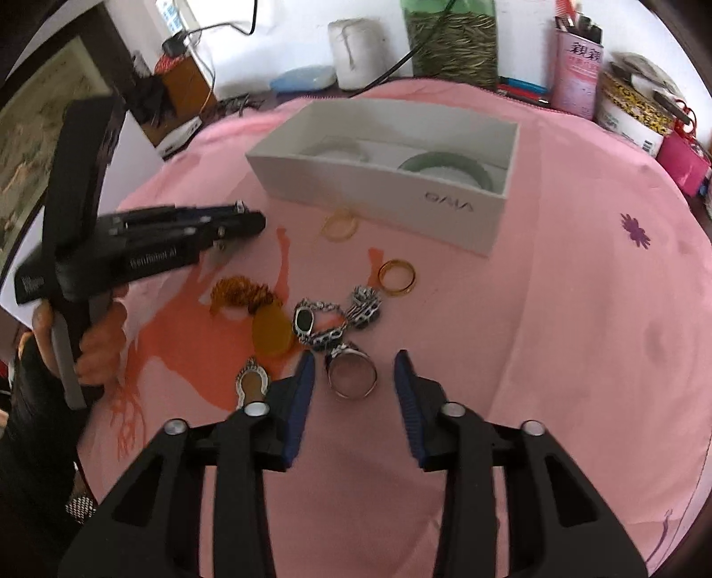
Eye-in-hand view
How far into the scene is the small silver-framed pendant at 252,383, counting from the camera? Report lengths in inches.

The camera sees the small silver-framed pendant at 252,383 at a depth of 5.5 in.

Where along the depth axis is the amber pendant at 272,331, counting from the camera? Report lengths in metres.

The amber pendant at 272,331 sits 0.145 m from the camera.

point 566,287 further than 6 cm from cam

Yep.

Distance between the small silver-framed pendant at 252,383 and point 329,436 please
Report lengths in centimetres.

The small silver-framed pendant at 252,383 and point 329,436 are 5.3 cm apart.

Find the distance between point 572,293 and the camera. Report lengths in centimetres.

Seen from the camera, point 572,293 lies at a depth of 12.0 cm.

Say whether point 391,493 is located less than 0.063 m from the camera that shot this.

Nope.

